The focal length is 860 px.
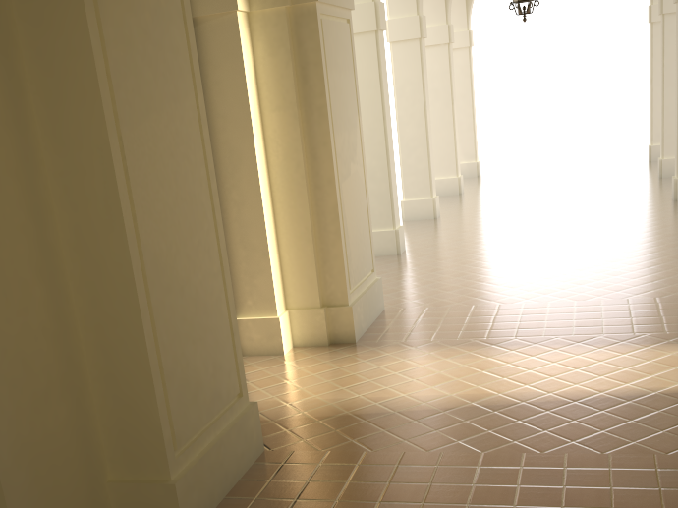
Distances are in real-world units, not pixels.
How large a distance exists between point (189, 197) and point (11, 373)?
183 centimetres

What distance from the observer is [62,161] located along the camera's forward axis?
5.11m

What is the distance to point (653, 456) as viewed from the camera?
233 inches

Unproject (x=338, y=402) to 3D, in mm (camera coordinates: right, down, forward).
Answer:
(-4, 1347, 7732)

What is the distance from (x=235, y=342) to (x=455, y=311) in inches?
179

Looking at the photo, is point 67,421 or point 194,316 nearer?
point 67,421

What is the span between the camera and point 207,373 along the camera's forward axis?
19.7ft

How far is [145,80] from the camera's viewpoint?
18.0ft

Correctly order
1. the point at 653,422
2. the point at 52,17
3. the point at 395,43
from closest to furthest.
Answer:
1. the point at 52,17
2. the point at 653,422
3. the point at 395,43

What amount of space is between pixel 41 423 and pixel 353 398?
349 cm

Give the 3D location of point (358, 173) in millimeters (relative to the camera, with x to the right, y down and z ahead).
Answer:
(221, -925, 10315)

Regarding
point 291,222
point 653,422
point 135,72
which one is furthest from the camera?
point 291,222

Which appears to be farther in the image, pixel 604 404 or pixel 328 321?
pixel 328 321

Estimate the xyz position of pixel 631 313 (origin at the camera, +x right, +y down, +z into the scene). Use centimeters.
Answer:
(322, 67, 957)

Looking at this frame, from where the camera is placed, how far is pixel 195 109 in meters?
6.13

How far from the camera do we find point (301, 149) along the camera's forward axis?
9.31 metres

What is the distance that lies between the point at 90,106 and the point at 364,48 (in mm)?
9741

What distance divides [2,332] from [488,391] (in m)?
4.41

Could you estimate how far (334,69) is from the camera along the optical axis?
378 inches

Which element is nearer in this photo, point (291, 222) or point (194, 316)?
point (194, 316)

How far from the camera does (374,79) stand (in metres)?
14.3

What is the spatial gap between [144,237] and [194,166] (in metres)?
0.92

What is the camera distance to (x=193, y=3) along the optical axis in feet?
29.4
